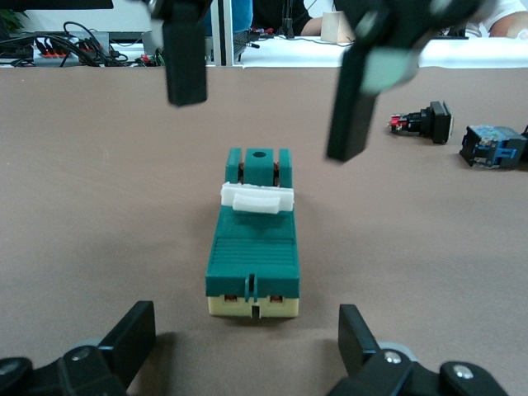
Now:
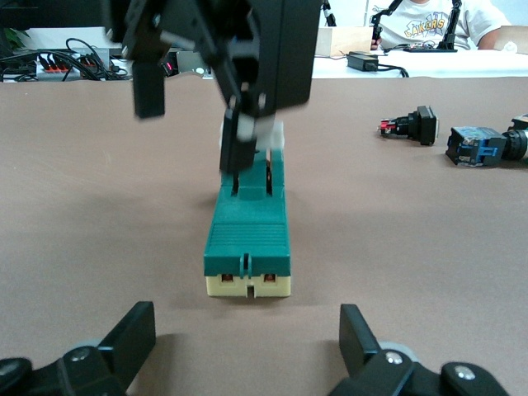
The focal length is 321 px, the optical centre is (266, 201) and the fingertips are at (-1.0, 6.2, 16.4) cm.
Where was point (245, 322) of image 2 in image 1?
[249, 346]
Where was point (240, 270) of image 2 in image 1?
[245, 292]
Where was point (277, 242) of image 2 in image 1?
[285, 260]
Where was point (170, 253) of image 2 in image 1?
[170, 263]
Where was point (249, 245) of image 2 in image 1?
[255, 264]
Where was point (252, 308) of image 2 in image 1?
[256, 329]
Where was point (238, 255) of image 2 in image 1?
[243, 275]
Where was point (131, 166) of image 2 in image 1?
[131, 164]
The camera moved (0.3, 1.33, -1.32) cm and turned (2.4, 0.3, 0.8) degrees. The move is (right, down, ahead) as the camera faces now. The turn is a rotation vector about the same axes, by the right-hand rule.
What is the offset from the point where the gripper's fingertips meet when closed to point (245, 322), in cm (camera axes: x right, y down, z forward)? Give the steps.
Same point in image 1: (249, 346)
Lens distortion: small
With the camera's turn undone = (249, 346) rotated by (-2.4, -0.3, -0.8) degrees = (249, 363)
Disparity in y = 363 - 322 = 41 px
Pixels from centre = 363 - 201 = 162 px
Depth = (focal length * move down - pixels from centre * move ahead) / disparity = (321 * 1.33 - 162 * (-1.32)) / 41 = (426.93 - (-213.84)) / 41 = 640.77 / 41 = 15.6 cm
Right of the camera = (x - centre x) * depth / focal length = (245 - 266) * 15.6 / 321 = -1.0 cm
Down from the camera = (y - centre y) * depth / focal length = (322 - 201) * 15.6 / 321 = 5.9 cm
Offset = (right, down, depth) - fingertips = (-1.0, 5.9, 15.6) - (-1.0, 6.2, 16.4) = (0.0, -0.3, -0.8) cm
Would the fingertips close on that exact spot? yes
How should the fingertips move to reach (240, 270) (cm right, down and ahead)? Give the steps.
Same point in image 1: (245, 292)
Lens distortion: small
With the camera's turn undone = (245, 292) rotated by (-2.4, -0.3, -0.8) degrees = (244, 307)
Disparity in y = 307 - 270 = 37 px
Pixels from centre = 307 - 201 = 106 px
Depth = (focal length * move down - pixels from centre * move ahead) / disparity = (321 * 1.33 - 106 * (-1.32)) / 37 = (426.93 - (-139.92)) / 37 = 566.85 / 37 = 15.3 cm
Right of the camera = (x - centre x) * depth / focal length = (240 - 266) * 15.3 / 321 = -1.2 cm
Down from the camera = (y - centre y) * depth / focal length = (270 - 201) * 15.3 / 321 = 3.3 cm
Offset = (right, down, depth) - fingertips = (-1.2, 3.3, 15.3) - (-1.0, 6.2, 16.4) = (-0.2, -2.9, -1.1) cm
Would the fingertips close on that exact spot? no
